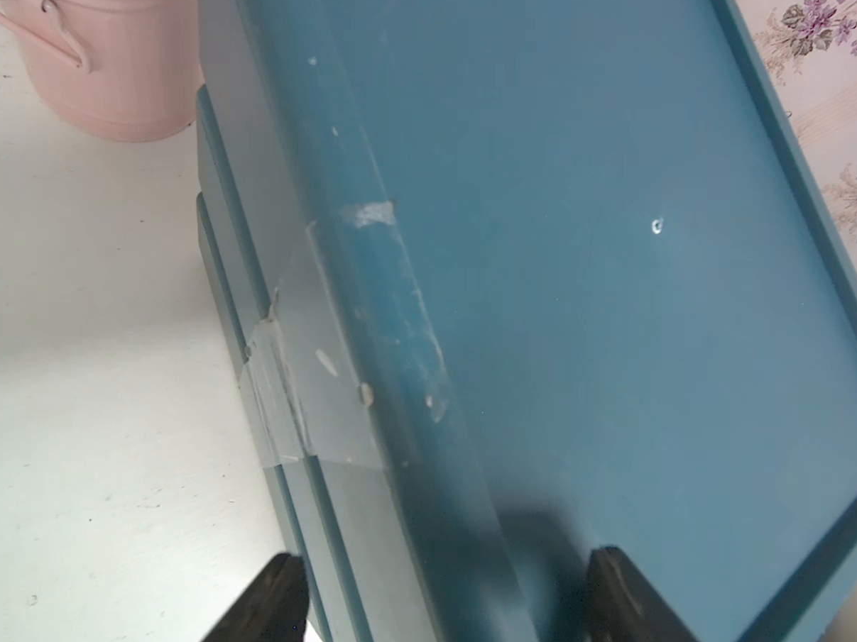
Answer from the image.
by how far is the pink cup above or below the gripper axis in the wrist cam image
Answer in m. Leave out the unit. Count up as positive.
+0.093
Does reaching the pink cup mean moving the hand left or right?
left
how far ahead along the gripper direction is the pink cup
Answer in m. Leave out the unit.
0.178
